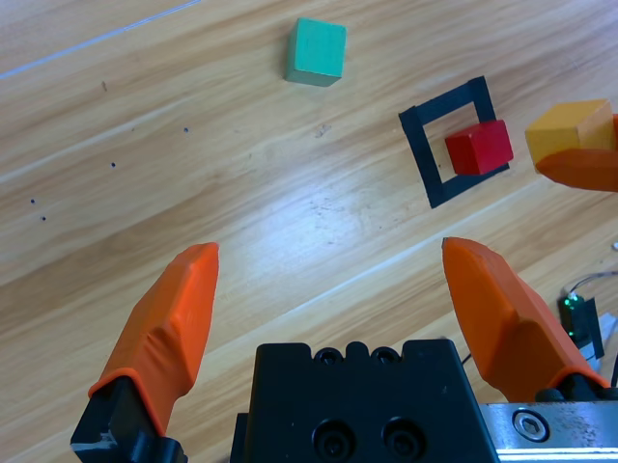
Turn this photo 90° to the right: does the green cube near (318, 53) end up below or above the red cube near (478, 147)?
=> Above.
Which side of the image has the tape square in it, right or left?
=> Right.
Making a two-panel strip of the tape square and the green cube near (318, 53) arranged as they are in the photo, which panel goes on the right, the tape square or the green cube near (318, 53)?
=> The tape square.
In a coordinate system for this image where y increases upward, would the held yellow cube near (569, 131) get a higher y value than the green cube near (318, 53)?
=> No.
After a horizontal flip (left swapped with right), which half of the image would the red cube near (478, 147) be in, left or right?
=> Left.
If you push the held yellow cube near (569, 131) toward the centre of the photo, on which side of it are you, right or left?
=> Right.
